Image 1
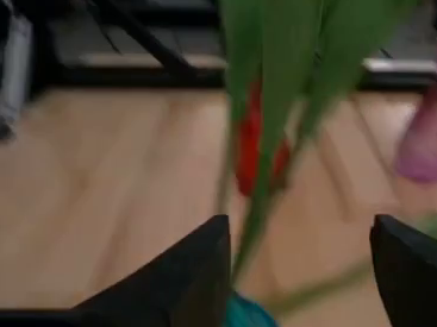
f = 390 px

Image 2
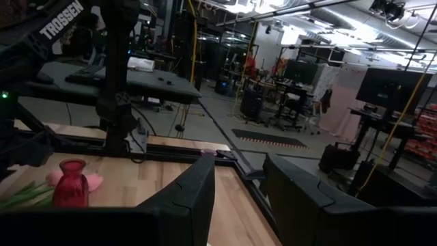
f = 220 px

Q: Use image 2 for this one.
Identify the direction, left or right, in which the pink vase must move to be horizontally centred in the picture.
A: Right.
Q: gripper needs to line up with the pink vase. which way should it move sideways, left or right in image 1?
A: Right.
